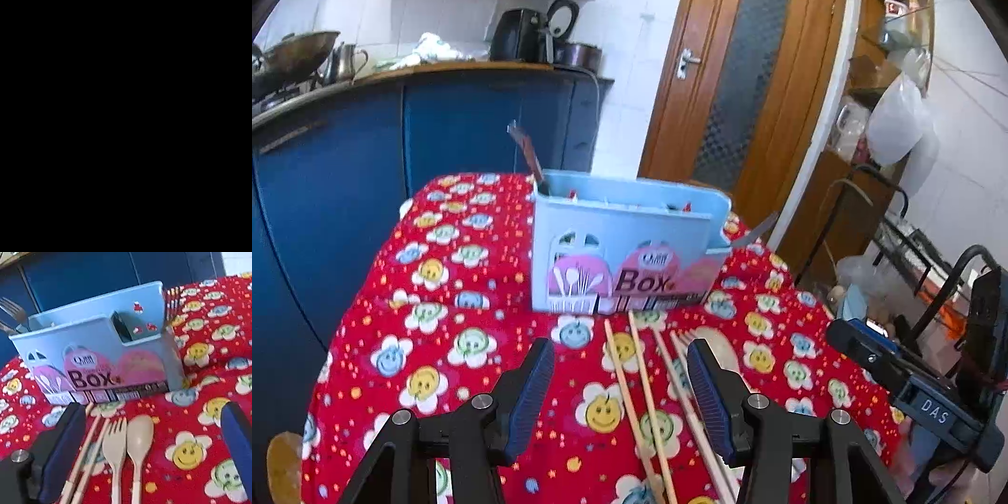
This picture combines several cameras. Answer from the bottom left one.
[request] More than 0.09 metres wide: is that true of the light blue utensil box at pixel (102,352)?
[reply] yes
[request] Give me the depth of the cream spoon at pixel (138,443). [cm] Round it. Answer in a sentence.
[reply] The distance from the camera to the cream spoon at pixel (138,443) is 21 centimetres.
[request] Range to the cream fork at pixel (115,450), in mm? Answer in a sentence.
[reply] The range from the camera to the cream fork at pixel (115,450) is 210 millimetres.
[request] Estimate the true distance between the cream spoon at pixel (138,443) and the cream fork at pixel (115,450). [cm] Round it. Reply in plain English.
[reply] Straight-line distance, the cream spoon at pixel (138,443) to the cream fork at pixel (115,450): 2 centimetres.
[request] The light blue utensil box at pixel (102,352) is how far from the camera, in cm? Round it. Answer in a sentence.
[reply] The light blue utensil box at pixel (102,352) has a depth from the camera of 26 centimetres.
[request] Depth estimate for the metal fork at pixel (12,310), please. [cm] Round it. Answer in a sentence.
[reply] The depth of the metal fork at pixel (12,310) is 30 centimetres.
